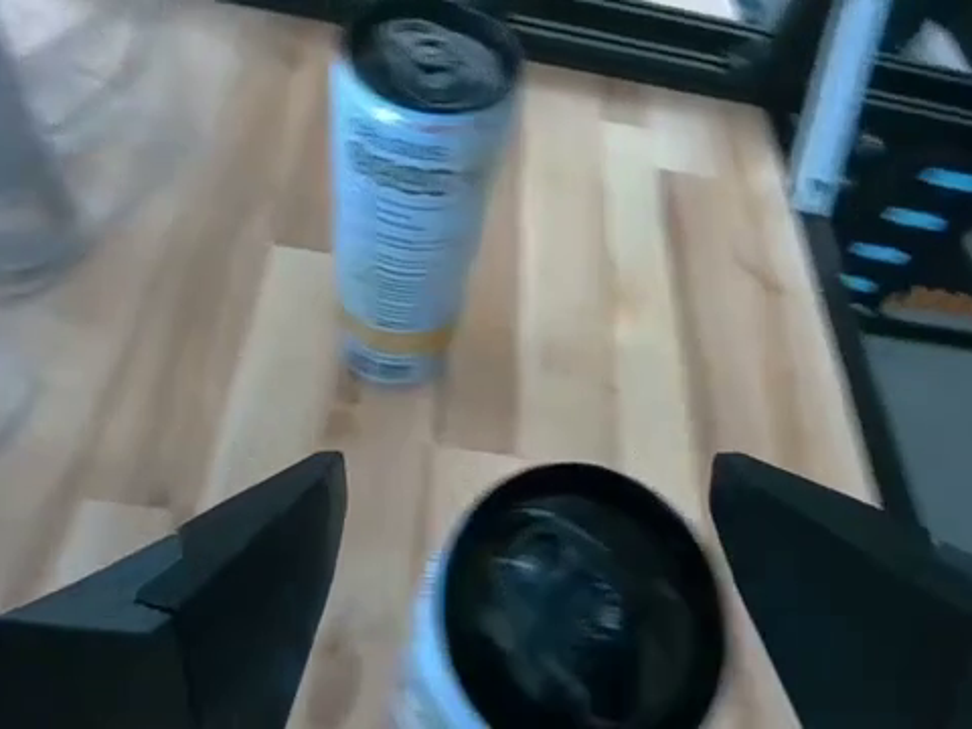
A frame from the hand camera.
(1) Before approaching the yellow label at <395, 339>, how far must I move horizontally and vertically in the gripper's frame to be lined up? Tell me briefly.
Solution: Shift 4.5 cm to the left and 2.7 cm down.
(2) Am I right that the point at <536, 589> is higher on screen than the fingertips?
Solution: No.
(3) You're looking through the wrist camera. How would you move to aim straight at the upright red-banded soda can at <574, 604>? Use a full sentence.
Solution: Aligning the claw with the upright red-banded soda can at <574, 604> in the tool frame takes 0.7 cm to the right and 2.5 cm down.
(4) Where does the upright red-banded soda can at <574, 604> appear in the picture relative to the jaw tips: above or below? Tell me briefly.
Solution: In the picture, the upright red-banded soda can at <574, 604> is below the jaw tips.
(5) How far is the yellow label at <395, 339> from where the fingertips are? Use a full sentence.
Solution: The distance separating the yellow label at <395, 339> from the fingertips is 17.5 cm.
